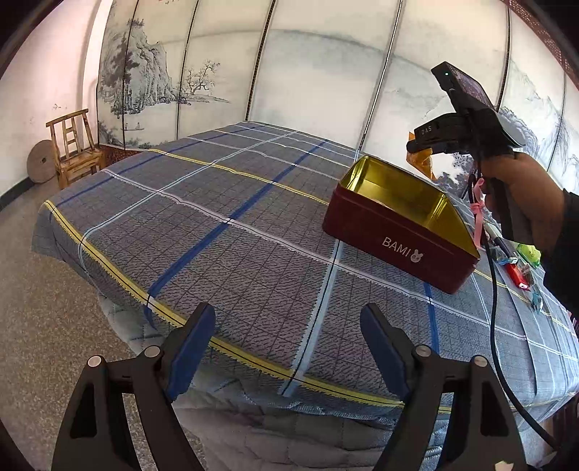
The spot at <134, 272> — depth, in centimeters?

13.4 centimeters

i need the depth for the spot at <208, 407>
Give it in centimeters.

21.9 centimeters

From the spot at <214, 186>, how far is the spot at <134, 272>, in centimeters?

15.3 centimeters

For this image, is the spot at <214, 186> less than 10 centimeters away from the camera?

Nope

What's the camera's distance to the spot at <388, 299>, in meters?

0.170 meters

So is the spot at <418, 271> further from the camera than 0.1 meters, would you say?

Yep

